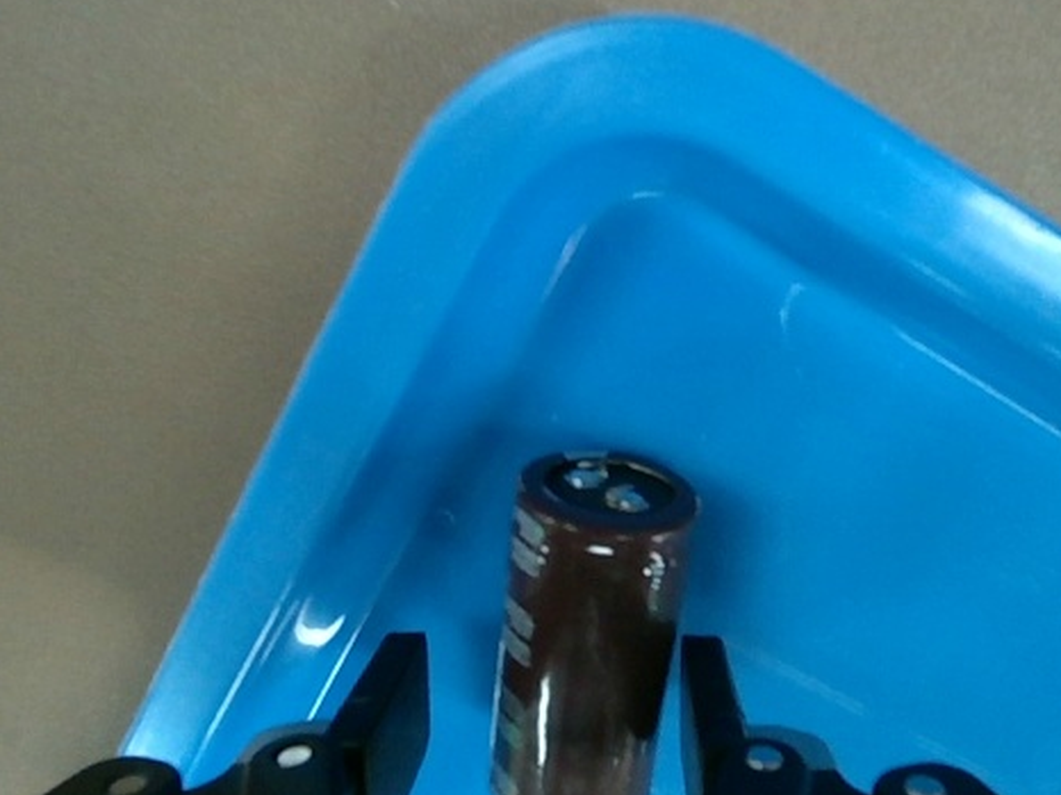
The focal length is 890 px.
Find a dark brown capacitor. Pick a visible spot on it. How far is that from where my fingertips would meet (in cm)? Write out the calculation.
Where the fingertips would meet: at (550, 712), depth ≈ 16.4 cm
Dark brown capacitor: at (595, 643), depth ≈ 13.6 cm
Forward = object depth - fingertip depth = 13.6 - 16.4 = -2.8 cm
Right of the fingertips ≈ 0.9 cm
Down from the fingertips ≈ -2.1 cm
Total distance = √(forward² + right² + down²) = √((-2.8)² + 0.9² + (-2.1)²) = 3.6 cm
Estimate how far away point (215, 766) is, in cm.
15.9
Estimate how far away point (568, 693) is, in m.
0.139
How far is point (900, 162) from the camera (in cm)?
10.9
